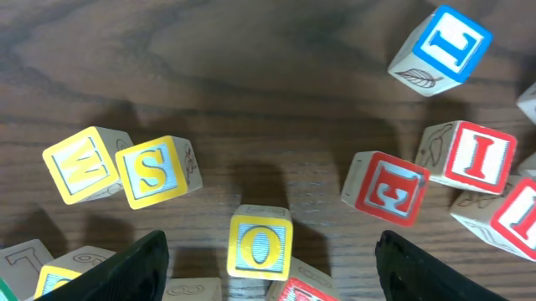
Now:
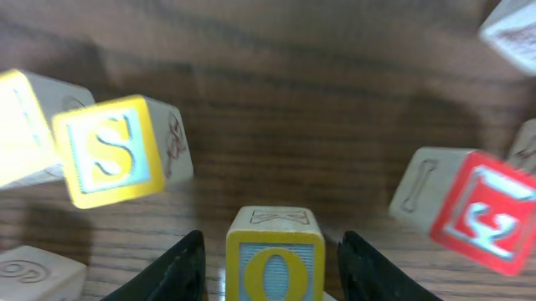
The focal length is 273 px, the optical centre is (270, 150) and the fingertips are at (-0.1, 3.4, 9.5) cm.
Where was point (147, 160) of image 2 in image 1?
[175, 174]
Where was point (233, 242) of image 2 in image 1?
[235, 222]
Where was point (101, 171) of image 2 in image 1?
[146, 184]
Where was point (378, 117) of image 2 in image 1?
[327, 134]
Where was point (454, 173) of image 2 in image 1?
[367, 166]
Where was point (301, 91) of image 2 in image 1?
[272, 121]
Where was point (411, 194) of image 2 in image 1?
[350, 184]
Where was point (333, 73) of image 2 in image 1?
[294, 107]
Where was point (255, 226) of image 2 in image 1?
[249, 214]
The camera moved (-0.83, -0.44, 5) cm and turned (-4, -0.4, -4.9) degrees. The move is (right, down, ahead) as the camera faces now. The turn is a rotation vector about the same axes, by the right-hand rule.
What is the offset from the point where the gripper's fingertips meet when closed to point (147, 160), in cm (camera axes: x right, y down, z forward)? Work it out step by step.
Match in image 1: (175, 174)
Lens distortion: small
Corrected for the turn = (175, 174) rotated by (4, 0.4, 4.9) degrees = (176, 147)
Parallax in x = 176 - 147 = 29 px
Pixels from centre = 176 - 270 = -94 px
Depth = (focal length * move right - pixels from centre * move ahead) / parallax = (273 * (-0.83) - (-94) * 5) / 29 = (-226.59 - (-470)) / 29 = 243.41 / 29 = 8.4 cm
Right of the camera = (x - centre x) * depth / focal length = (147 - 270) * 8.4 / 273 = -3.8 cm
Down from the camera = (y - centre y) * depth / focal length = (160 - 150) * 8.4 / 273 = 0.3 cm
Offset = (right, down, depth) - fingertips = (-3.8, 0.3, 8.4) - (-0.1, 3.4, 9.5) = (-3.7, -3.1, -1.1) cm
If I closed now, would that point be between the fingertips? no
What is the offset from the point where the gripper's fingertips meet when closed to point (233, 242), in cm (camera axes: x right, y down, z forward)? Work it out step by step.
Match in image 1: (235, 222)
Lens distortion: small
Corrected for the turn = (235, 222) rotated by (4, 0.4, 4.9) degrees = (232, 199)
Parallax in y = 199 - 242 = -43 px
Pixels from centre = 199 - 150 = 49 px
Depth = (focal length * move down - pixels from centre * move ahead) / parallax = (273 * (-0.44) - 49 * 5) / (-43) = (-120.12 - 245) / (-43) = -365.12 / (-43) = 8.5 cm
Right of the camera = (x - centre x) * depth / focal length = (233 - 270) * 8.5 / 273 = -1.2 cm
Down from the camera = (y - centre y) * depth / focal length = (242 - 150) * 8.5 / 273 = 2.9 cm
Offset = (right, down, depth) - fingertips = (-1.2, 2.9, 8.5) - (-0.1, 3.4, 9.5) = (-1.1, -0.5, -1.0) cm
If I closed now, would that point be between the fingertips? yes
